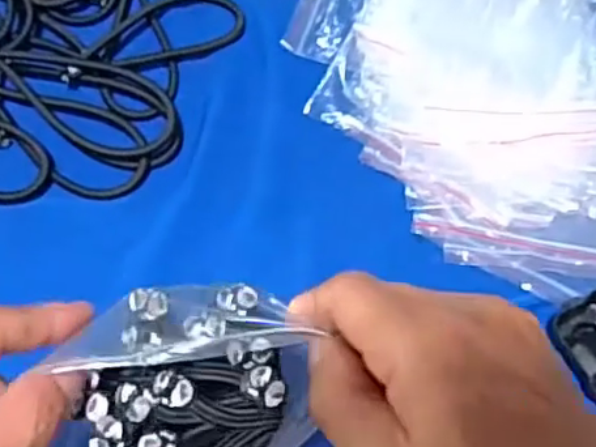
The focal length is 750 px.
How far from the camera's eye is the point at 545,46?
653 millimetres

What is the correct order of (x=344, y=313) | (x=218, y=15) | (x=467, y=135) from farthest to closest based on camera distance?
(x=218, y=15) > (x=467, y=135) > (x=344, y=313)

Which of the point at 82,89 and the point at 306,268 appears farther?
the point at 82,89

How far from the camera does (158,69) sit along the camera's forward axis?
63.2cm

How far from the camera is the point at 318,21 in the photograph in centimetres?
67.6

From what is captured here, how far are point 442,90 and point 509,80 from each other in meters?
0.057

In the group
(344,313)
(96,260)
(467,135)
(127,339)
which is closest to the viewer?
(344,313)

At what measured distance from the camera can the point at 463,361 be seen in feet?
0.703

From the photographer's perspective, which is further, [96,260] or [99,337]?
[96,260]

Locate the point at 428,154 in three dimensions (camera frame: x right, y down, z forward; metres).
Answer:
(0.103, -0.054, 0.593)

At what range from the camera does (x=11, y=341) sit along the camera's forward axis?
25.7 cm

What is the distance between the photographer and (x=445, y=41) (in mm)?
655

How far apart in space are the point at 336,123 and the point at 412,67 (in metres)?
0.087

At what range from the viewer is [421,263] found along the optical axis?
1.824 feet

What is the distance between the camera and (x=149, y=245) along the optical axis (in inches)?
21.44

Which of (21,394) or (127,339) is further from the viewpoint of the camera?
(127,339)

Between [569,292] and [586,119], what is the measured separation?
0.149m

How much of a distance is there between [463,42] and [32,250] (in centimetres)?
39.6

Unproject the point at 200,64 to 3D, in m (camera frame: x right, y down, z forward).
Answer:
(-0.083, -0.136, 0.641)

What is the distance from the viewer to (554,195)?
0.580m

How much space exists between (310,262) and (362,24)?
241mm

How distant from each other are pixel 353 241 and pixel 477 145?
0.127 m

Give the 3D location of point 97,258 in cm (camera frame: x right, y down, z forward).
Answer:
(-14.4, 2.5, 53.6)
